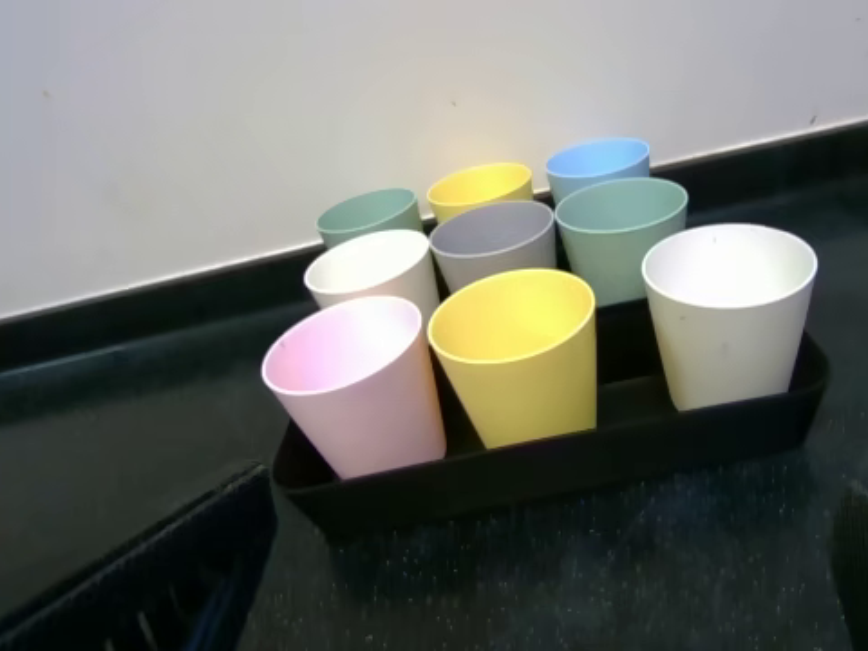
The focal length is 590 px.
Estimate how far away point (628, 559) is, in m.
0.25
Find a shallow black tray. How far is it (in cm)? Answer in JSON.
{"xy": [648, 440], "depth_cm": 26.8}
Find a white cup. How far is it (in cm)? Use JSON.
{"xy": [727, 272], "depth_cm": 29.5}
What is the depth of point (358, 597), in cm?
26.4
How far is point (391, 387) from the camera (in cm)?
25.8
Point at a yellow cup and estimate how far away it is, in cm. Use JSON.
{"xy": [510, 326], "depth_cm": 30.5}
